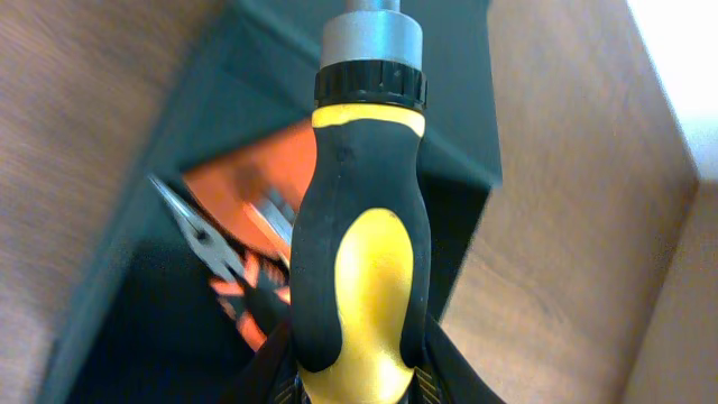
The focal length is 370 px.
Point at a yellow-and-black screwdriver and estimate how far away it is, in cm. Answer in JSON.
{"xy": [360, 237], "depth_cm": 7.4}
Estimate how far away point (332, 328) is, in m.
0.07
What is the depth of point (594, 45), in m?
0.46
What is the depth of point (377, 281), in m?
0.07
